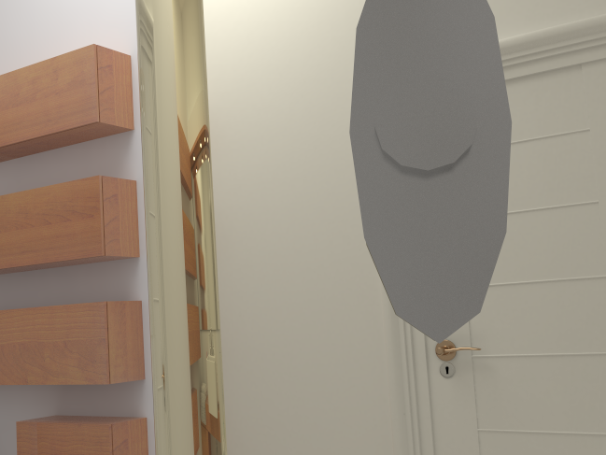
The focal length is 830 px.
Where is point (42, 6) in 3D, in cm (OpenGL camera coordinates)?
(-93, 79, -290)

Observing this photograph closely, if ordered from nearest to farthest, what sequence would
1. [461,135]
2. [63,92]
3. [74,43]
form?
[461,135], [63,92], [74,43]

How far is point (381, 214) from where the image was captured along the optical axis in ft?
0.70

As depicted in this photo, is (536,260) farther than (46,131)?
No

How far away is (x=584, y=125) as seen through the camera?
22 centimetres

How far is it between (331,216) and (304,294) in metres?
0.02

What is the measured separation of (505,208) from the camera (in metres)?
0.21

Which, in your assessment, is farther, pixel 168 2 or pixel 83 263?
pixel 83 263

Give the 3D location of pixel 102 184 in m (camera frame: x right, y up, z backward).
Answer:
(-0.61, 0.13, -2.49)

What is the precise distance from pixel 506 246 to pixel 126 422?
2.39m

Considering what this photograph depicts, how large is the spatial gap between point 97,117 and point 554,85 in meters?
2.40

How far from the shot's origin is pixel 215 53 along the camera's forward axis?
23 cm

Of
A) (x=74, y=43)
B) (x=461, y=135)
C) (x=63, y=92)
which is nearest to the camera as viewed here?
(x=461, y=135)

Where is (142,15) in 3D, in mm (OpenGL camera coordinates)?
(-43, 57, -222)

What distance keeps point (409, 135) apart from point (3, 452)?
3.00m

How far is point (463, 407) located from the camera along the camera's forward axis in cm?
21

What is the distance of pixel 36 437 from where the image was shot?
256 centimetres

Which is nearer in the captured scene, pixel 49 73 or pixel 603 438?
pixel 603 438

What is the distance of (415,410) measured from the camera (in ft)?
0.70

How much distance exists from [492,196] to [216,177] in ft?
0.24

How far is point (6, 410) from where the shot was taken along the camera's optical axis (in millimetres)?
2888

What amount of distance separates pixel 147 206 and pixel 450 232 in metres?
0.08

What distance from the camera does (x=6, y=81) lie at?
2736 mm
